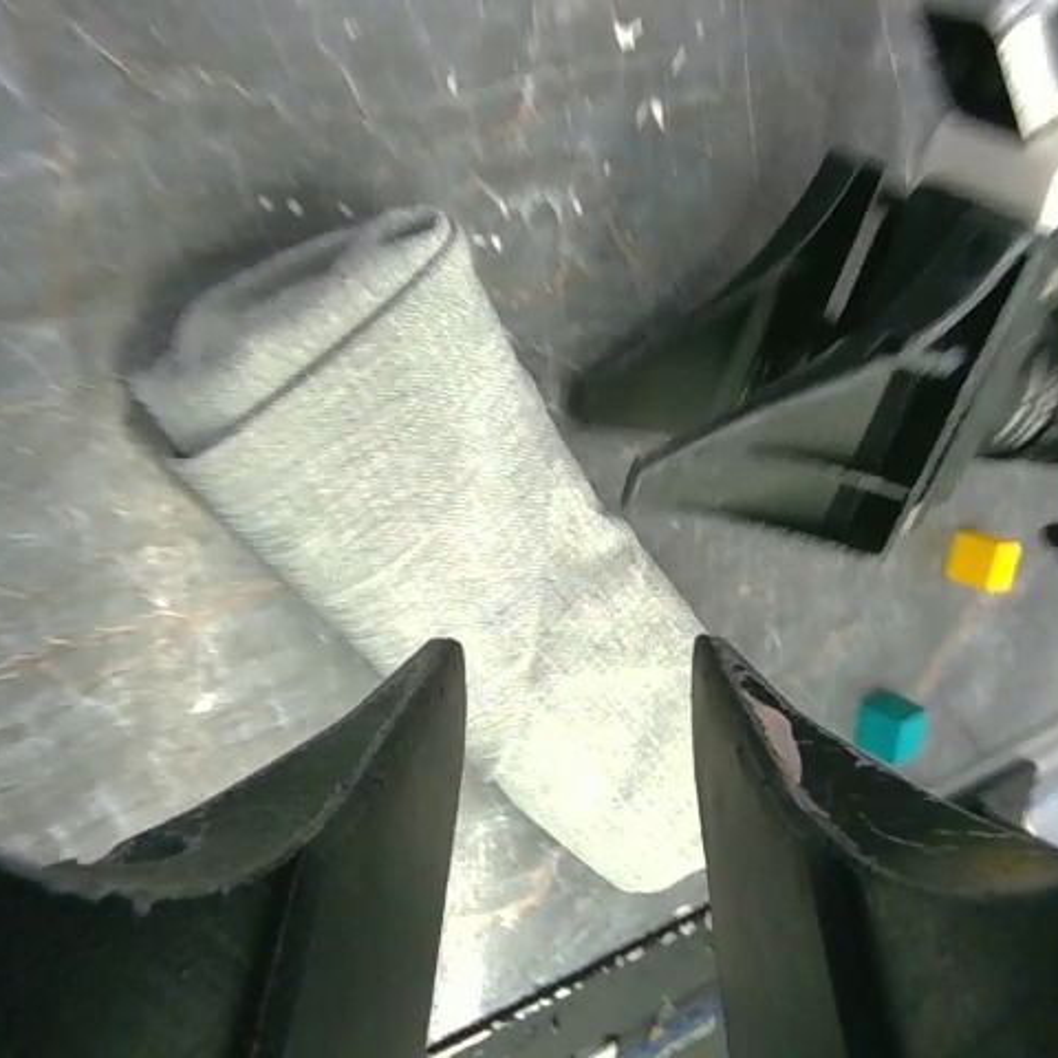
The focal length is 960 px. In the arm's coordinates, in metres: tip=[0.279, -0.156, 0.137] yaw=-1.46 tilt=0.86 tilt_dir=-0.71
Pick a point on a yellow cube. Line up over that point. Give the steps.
Yellow cube: at (981, 556)
Where the gripper would land: (292, 502)
Gap right in the picture ~ 0.371 m
Gap up in the picture ~ -0.113 m
Picture right, in the arm's axes = (cos(yaw), sin(yaw)) = (cos(-1.46), sin(-1.46)) = (0.111, -0.994)
Picture up, in the arm's axes = (-sin(yaw), cos(yaw)) = (0.994, 0.111)
Move = gap right * picture right + gap up * picture up = 0.371 * (0.111, -0.994) + (-0.113) * (0.994, 0.111) = (-0.071, -0.381) m
New position = tip + move = (0.279, -0.156) + (-0.071, -0.381) = (0.208, -0.537) m
Distance to move = sqrt((-0.071)**2 + (-0.381)**2) = 0.388 m
Already lined up (within 0.02 m)? 0.388 >= 0.02, so no
